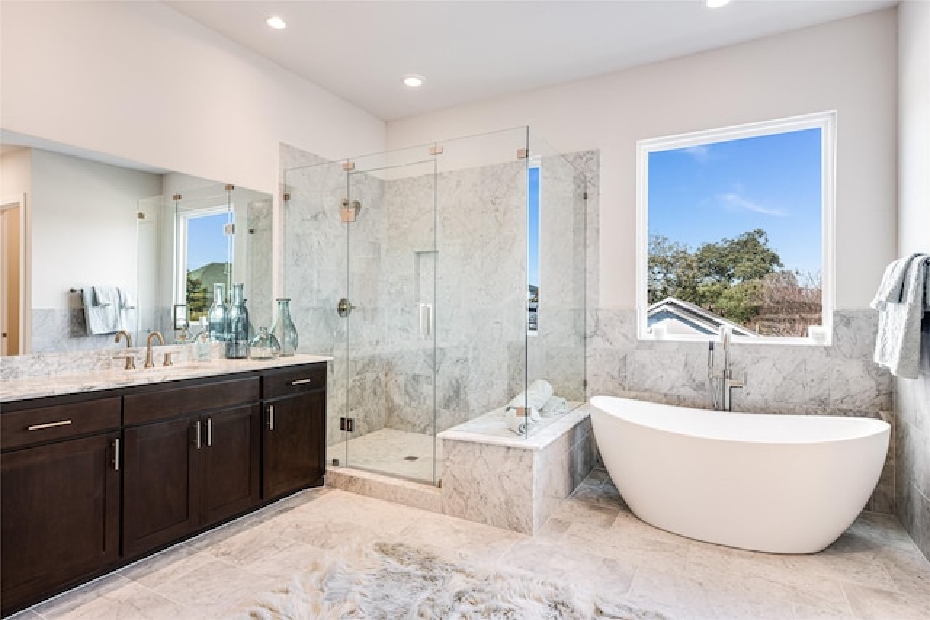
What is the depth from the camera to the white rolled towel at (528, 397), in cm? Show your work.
Edge pixels: (506, 411), (543, 379)
Physical size across the view ~ 30.5 cm
Size in pixels = sqrt((543 - 506)**2 + (411 - 379)**2) = 49 px
Focal length ~ 490 px
Depth = focal length * physical size / size in pixels = 490 * 30.5 / 49 = 305.0 cm
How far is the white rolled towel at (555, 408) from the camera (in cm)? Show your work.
Edge pixels: (540, 410), (566, 410)
Physical size across the view ~ 17.6 cm
Size in pixels = 566 - 540 = 26 px
Depth = focal length * physical size / size in pixels = 490 * 17.6 / 26 = 331.7 cm
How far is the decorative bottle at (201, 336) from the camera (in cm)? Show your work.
Edge pixels: (201, 315), (201, 361)
Physical size across the view ~ 27.6 cm
Size in pixels = 361 - 315 = 46 px
Depth = focal length * physical size / size in pixels = 490 * 27.6 / 46 = 294.0 cm
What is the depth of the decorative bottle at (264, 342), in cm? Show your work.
Edge pixels: (263, 326), (263, 359)
Physical size across the view ~ 21.5 cm
Size in pixels = 359 - 326 = 33 px
Depth = focal length * physical size / size in pixels = 490 * 21.5 / 33 = 319.2 cm
